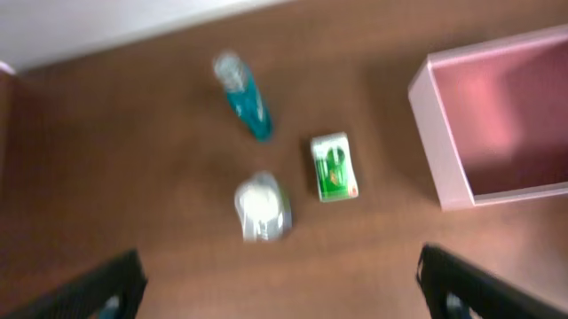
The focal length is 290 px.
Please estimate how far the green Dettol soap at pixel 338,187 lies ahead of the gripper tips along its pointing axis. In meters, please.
0.291 m
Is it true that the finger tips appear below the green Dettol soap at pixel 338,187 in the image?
yes
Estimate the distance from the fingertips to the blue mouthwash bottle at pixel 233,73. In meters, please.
0.274 m
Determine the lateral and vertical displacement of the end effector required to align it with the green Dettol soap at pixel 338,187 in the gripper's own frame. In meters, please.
0.078 m to the right, then 0.149 m down
